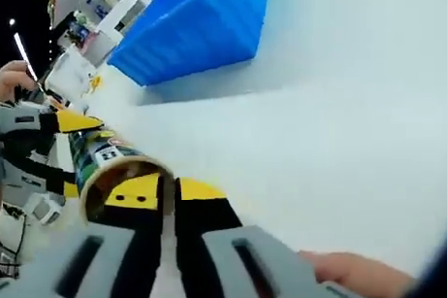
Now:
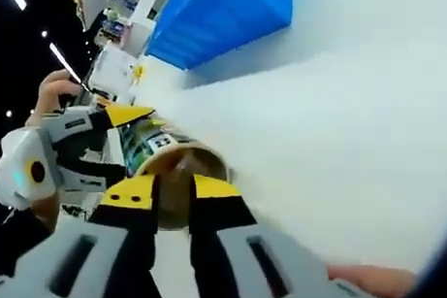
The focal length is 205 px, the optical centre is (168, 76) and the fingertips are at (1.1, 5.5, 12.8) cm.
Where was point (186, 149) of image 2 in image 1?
[134, 162]
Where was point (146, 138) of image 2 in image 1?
[94, 150]
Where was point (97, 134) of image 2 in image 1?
[45, 135]
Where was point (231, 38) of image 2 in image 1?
[195, 62]
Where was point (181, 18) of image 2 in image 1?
[150, 35]
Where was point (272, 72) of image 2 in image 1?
[230, 99]
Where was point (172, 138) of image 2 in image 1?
[118, 151]
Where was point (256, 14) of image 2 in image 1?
[223, 43]
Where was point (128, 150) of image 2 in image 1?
[78, 159]
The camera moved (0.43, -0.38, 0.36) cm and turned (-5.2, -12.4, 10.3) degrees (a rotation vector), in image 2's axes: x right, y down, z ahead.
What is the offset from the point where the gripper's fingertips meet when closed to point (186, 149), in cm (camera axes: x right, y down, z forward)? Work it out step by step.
In image 1: (134, 162)
Lens distortion: too large to triangulate
Depth by eye ~ 12.6 cm
Right of the camera ~ 1.2 cm
Down from the camera ~ 4.7 cm
From the fingertips = (right, down, depth) - fingertips = (1.2, 4.7, 12.6) - (1.1, 5.5, 12.8) = (0.1, -0.8, -0.2) cm
Would the fingertips close on that exact spot? yes
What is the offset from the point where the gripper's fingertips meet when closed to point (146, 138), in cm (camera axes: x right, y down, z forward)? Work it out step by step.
In image 1: (94, 150)
Lens distortion: too large to triangulate
Depth by eye ~ 14.9 cm
Right of the camera = (x - centre x) * depth / focal length = (146 - 168) * 14.9 / 205 = -1.6 cm
Down from the camera = (y - centre y) * depth / focal length = (138 - 76) * 14.9 / 205 = 4.5 cm
From the fingertips = (right, down, depth) - fingertips = (-1.6, 4.5, 14.9) - (1.1, 5.5, 12.8) = (-2.7, -1.0, 2.1) cm
Would the fingertips close on that exact spot? no
